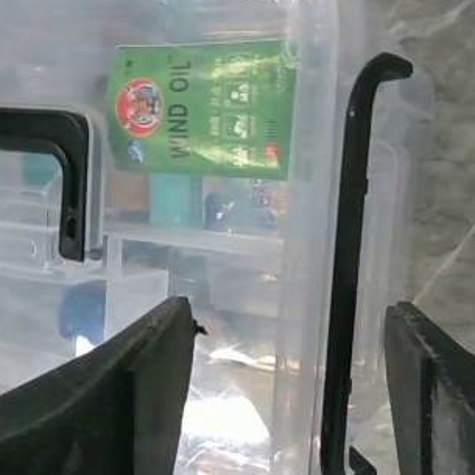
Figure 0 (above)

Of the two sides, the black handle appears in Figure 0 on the left.
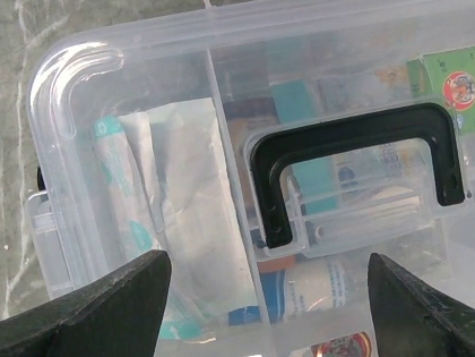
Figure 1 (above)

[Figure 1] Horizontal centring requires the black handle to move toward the left.
